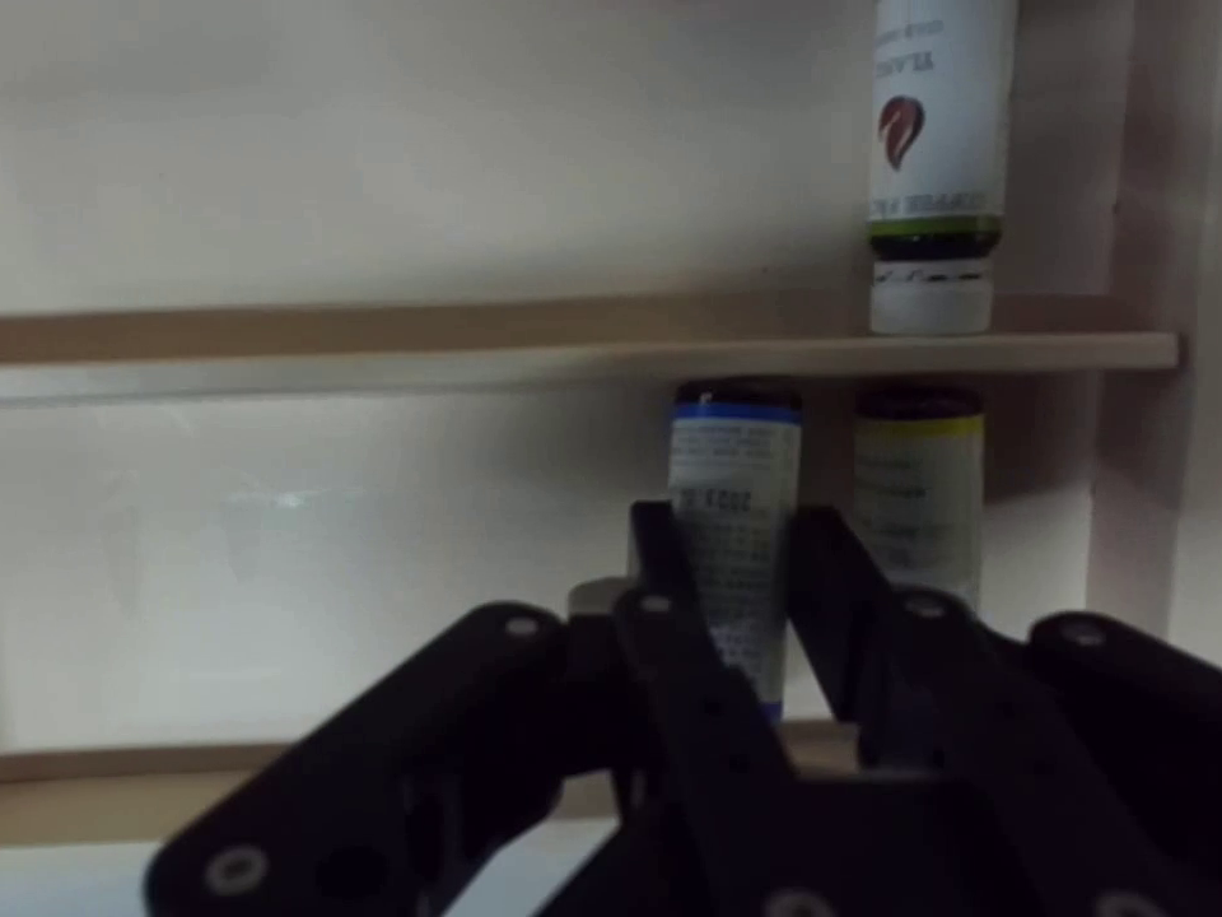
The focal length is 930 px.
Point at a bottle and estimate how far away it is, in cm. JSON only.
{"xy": [942, 49], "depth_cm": 16.4}
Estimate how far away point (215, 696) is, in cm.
19.9
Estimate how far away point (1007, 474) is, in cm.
19.6
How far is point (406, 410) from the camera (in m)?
0.191
